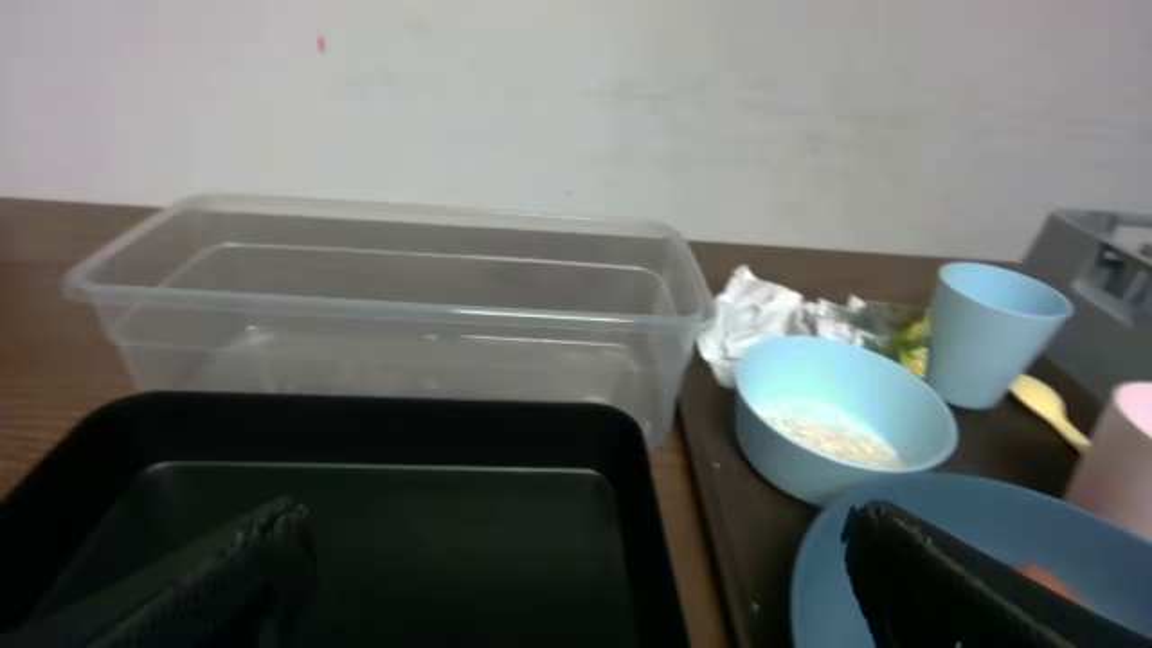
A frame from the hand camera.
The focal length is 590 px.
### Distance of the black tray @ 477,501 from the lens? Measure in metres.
The distance from the camera to the black tray @ 477,501 is 0.301 metres.

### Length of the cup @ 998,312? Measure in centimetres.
Measured along its longest side, the cup @ 998,312 is about 10.0 centimetres.

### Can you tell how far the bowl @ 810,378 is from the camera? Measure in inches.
The depth of the bowl @ 810,378 is 14.9 inches.

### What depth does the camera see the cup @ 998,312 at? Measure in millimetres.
Relative to the camera, the cup @ 998,312 sits at a depth of 355 millimetres.

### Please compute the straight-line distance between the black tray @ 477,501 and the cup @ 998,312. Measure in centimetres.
Between the black tray @ 477,501 and the cup @ 998,312, the distance is 32.9 centimetres.

